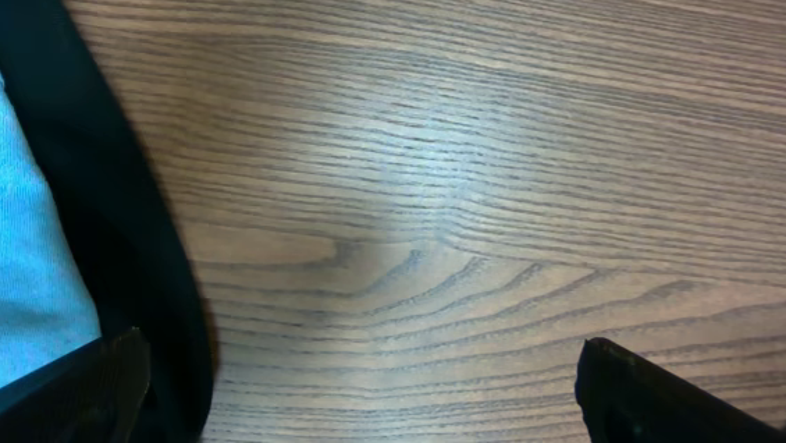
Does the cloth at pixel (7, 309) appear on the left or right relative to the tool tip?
left

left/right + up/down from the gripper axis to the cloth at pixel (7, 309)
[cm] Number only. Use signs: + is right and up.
(-12.8, -3.6)

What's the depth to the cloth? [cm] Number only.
16.0

